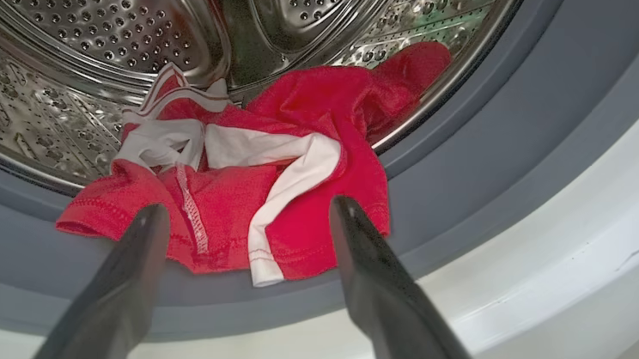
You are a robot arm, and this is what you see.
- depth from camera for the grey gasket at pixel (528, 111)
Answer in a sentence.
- The grey gasket at pixel (528, 111) has a depth from the camera of 18.9 cm.
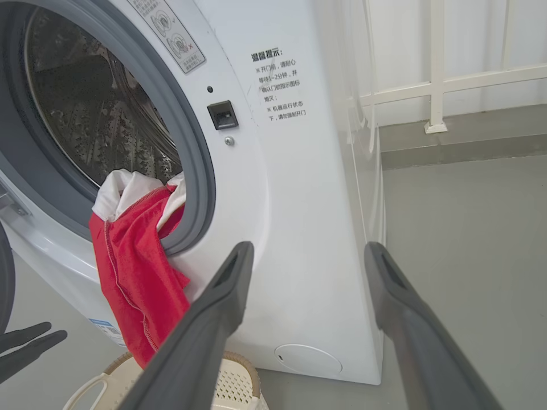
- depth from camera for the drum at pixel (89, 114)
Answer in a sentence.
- The drum at pixel (89, 114) has a depth from the camera of 54.2 cm.
